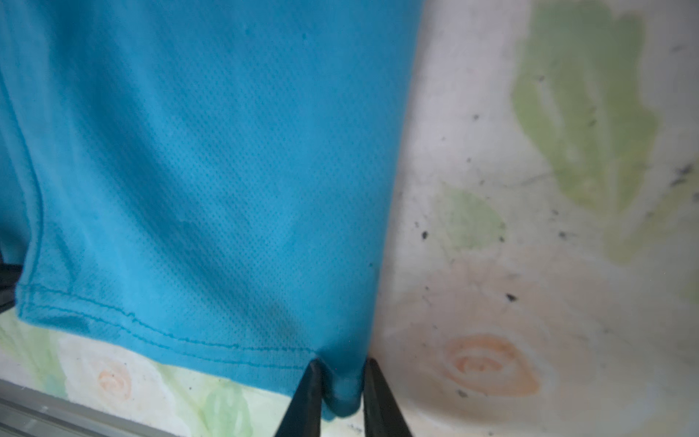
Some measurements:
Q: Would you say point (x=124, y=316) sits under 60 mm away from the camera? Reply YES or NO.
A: NO
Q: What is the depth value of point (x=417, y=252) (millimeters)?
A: 82
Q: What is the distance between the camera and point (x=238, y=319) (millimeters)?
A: 94
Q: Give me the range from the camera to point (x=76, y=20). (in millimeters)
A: 77
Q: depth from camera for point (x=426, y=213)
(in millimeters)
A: 78
